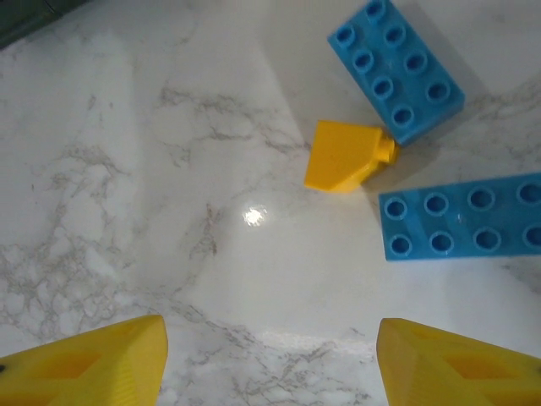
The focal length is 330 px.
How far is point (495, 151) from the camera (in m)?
0.146
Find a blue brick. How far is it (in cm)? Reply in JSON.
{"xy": [396, 69], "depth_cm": 14.4}
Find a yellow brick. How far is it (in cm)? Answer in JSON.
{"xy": [341, 158], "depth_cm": 14.7}
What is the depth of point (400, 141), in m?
0.148
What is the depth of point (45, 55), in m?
0.311
